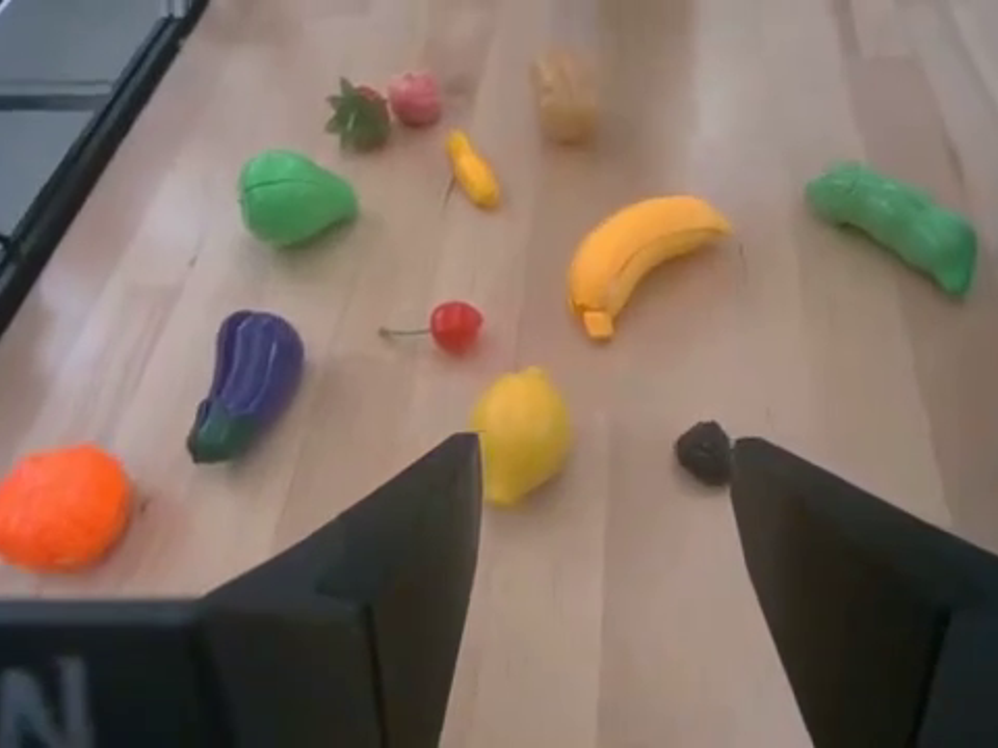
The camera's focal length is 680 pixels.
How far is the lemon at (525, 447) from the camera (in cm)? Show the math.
Actual size ~ 5.0 cm
Opposite edges: (511, 372), (533, 490)
Size in the image = sqrt((533 - 511)**2 + (490 - 372)**2) = 120 px
Depth = focal length * actual size / size in the image = 680 * 5.0 / 120 = 28.3 cm
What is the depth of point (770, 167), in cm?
39.4
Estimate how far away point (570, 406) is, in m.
0.32
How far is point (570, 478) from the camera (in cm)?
29.7
